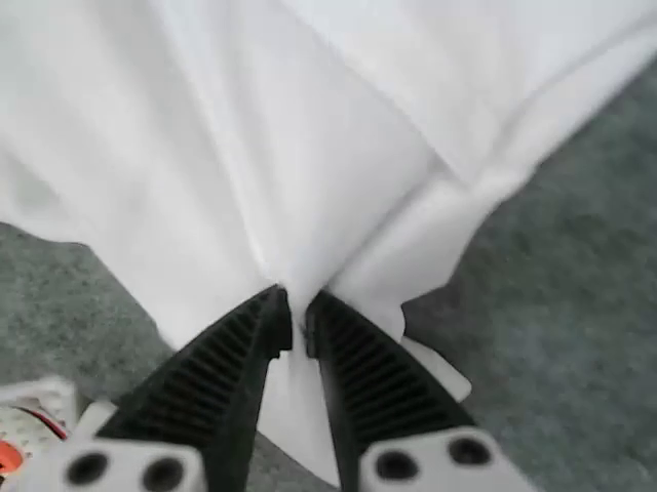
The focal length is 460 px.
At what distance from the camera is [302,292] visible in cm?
13.8

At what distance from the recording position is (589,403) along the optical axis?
18.2 cm

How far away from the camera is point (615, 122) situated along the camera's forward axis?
0.408ft

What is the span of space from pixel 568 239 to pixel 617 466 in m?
0.12

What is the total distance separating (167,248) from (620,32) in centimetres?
13.9

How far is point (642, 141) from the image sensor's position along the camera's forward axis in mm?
127

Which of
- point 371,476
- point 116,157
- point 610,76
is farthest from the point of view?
point 116,157

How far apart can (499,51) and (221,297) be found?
0.356 feet

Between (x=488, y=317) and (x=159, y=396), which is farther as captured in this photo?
(x=488, y=317)

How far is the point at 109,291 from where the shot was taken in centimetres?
16.9

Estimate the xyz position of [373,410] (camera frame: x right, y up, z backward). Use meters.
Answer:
(0.009, -0.032, -0.088)

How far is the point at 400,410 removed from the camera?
8.7cm

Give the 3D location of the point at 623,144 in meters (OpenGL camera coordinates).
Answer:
(0.082, 0.026, -0.127)

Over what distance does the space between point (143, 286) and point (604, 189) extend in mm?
149

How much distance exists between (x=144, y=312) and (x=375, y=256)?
89 mm

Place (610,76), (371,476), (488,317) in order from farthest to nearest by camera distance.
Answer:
(488,317), (610,76), (371,476)

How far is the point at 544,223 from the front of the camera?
0.465 ft

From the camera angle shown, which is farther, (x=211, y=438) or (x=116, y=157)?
(x=116, y=157)

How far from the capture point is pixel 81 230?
152mm

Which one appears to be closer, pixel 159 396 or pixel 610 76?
pixel 159 396

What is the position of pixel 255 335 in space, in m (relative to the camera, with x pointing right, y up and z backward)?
(-0.016, -0.022, -0.107)

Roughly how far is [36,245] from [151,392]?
103 mm

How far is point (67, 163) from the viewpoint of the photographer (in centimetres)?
14.1
